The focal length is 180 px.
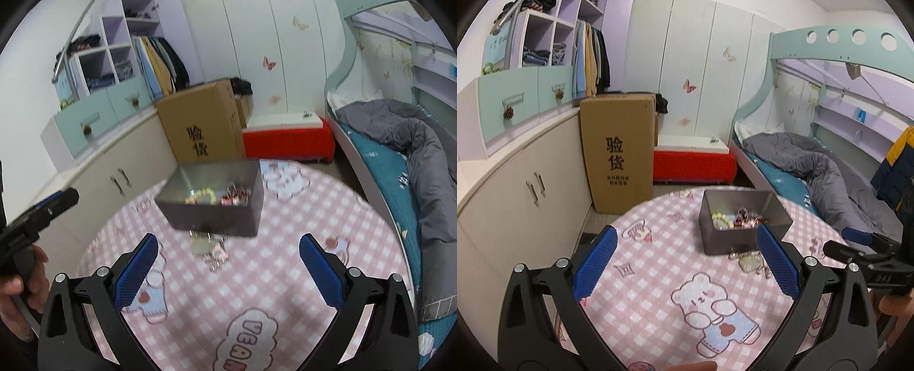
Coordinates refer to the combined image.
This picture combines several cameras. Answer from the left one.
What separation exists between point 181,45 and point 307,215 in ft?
5.563

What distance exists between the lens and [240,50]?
121.2 cm

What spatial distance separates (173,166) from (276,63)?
1238mm

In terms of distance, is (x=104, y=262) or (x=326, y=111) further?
(x=326, y=111)

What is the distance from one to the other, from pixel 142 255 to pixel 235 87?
1.375m

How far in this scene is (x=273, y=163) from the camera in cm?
35.4

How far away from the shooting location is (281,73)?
1.280 meters

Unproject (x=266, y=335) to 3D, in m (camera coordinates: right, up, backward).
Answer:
(0.040, -0.155, -0.130)

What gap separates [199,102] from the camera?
924mm

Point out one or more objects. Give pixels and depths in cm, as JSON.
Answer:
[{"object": "tin", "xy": [214, 207], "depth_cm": 21.2}, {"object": "loose jewelry", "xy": [210, 249], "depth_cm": 23.1}]

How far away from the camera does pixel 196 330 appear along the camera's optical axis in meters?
0.148

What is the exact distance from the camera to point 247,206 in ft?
0.649

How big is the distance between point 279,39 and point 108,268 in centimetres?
170.0

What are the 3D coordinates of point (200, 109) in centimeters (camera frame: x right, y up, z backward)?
(-15.9, 44.8, -95.6)

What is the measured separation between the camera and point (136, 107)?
3.203 ft

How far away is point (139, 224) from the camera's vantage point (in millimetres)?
310

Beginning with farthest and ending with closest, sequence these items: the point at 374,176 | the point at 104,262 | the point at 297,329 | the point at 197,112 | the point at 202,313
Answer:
the point at 197,112 > the point at 374,176 > the point at 104,262 > the point at 202,313 > the point at 297,329

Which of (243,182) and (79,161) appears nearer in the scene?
(243,182)
